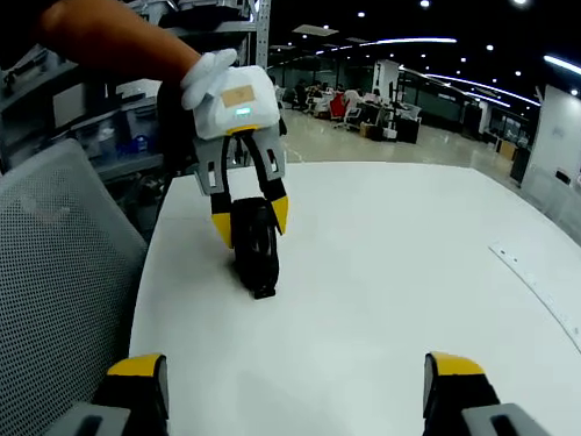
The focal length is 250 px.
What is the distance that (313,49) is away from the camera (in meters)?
5.38

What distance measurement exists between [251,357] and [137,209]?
139.7 centimetres

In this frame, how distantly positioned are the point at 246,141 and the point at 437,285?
0.30 meters

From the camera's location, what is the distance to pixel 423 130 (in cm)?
509.7

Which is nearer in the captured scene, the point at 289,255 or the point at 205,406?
the point at 205,406

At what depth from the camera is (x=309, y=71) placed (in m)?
5.68

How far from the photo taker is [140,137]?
3.341ft

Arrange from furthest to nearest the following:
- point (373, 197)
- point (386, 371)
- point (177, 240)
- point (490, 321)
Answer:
point (373, 197) > point (177, 240) > point (490, 321) > point (386, 371)

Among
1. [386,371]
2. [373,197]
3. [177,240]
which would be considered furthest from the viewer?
[373,197]

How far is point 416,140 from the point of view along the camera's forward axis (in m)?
4.64

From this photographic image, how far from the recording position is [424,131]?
16.450 feet

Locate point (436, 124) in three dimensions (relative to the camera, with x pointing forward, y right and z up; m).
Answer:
(5.242, 3.718, 2.509)

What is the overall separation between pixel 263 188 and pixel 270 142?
0.177 ft

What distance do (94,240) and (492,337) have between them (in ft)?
1.64

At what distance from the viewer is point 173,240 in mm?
344

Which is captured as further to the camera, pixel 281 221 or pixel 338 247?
pixel 338 247

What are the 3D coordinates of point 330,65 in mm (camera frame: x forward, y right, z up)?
(5519, 1007, 4035)

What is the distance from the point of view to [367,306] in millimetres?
249

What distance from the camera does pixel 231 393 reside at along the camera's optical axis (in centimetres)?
16.1

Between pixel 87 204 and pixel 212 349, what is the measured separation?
0.763ft

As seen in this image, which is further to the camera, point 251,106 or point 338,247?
point 338,247

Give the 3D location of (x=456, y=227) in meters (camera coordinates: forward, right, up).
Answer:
(0.406, 0.326, -0.011)

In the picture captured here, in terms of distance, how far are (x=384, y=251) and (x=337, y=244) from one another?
0.07 meters
